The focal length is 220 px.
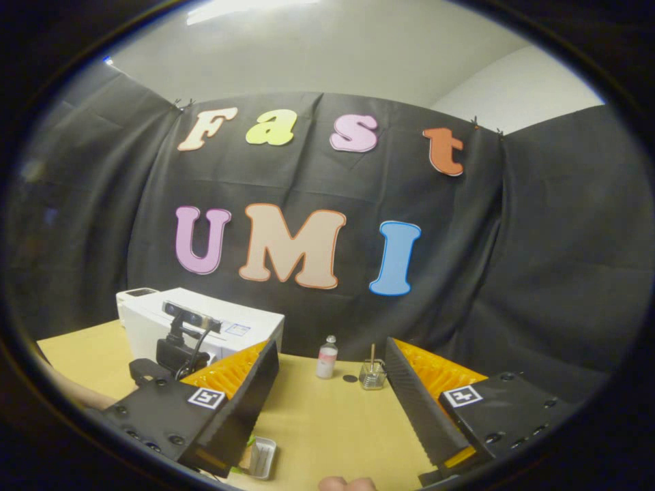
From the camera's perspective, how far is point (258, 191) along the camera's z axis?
78.4 cm

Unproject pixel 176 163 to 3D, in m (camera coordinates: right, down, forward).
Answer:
(-0.702, -0.436, 0.768)

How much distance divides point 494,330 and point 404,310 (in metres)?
0.398

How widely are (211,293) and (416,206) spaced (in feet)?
2.930

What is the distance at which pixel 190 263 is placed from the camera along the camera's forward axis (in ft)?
2.545

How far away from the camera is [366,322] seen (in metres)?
0.782

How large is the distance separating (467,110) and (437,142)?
900mm

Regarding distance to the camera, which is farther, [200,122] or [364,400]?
[200,122]

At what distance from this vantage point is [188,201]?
78.0cm

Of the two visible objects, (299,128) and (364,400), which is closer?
(364,400)

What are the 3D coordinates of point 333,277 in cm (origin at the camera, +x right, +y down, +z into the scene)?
(2.3, 13.2, 77.7)

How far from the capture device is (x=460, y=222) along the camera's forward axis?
2.489ft

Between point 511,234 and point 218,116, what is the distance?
1447mm

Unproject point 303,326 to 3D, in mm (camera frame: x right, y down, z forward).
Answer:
(-94, 349, 780)

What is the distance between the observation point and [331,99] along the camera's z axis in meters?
0.787

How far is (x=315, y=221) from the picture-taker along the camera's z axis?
77.2 centimetres

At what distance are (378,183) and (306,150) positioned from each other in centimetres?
31.6

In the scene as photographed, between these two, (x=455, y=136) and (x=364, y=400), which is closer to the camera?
(x=364, y=400)

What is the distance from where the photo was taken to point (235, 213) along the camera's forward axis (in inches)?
30.84

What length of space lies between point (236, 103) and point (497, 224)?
1402 mm

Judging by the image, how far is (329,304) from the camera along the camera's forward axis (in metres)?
0.779
